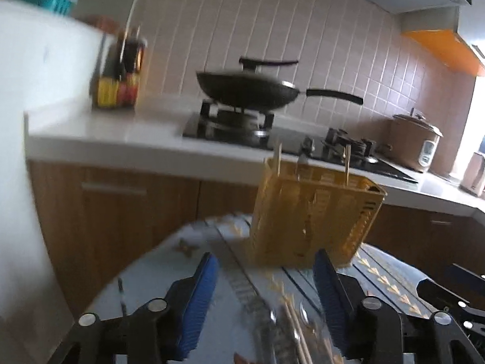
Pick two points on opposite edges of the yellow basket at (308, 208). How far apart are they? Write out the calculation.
True span ≈ 16.1 cm
Edge pixels: (301, 267), (328, 168)
Span in pixels = √((328 - 301)² + (267 - 168)²) = 103 px
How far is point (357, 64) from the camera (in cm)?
98.6
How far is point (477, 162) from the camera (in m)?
1.002
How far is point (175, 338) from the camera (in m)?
0.063
